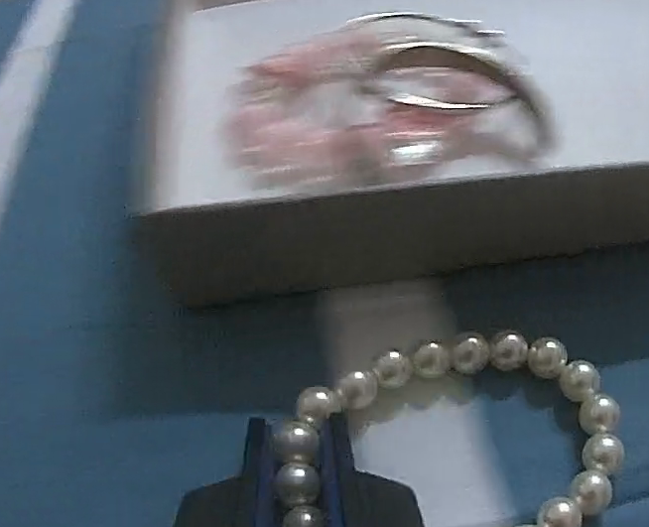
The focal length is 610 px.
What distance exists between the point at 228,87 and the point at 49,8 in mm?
165

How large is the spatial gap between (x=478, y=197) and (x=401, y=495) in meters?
0.07

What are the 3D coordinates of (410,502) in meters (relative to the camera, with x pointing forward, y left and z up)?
(0.091, -0.014, -0.038)

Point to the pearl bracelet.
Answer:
[498,436]

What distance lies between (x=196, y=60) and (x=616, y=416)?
7.79 inches

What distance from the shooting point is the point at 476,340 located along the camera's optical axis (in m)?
0.14

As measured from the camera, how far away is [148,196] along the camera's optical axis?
5.26 inches

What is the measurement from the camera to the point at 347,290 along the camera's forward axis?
0.15 meters

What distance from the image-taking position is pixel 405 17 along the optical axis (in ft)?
0.79

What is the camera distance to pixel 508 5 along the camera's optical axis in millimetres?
259

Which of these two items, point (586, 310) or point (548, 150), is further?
point (548, 150)

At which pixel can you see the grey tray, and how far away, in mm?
(498,246), 148 mm

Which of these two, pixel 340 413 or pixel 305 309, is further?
pixel 305 309

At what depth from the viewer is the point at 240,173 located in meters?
0.18

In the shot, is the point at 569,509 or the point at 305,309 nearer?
the point at 569,509

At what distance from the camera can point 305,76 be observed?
8.09 inches

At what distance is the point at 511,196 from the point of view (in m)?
0.13

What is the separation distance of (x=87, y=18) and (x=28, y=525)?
255mm

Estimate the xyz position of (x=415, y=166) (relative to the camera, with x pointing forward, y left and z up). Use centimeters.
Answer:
(17.8, -2.7, 2.9)
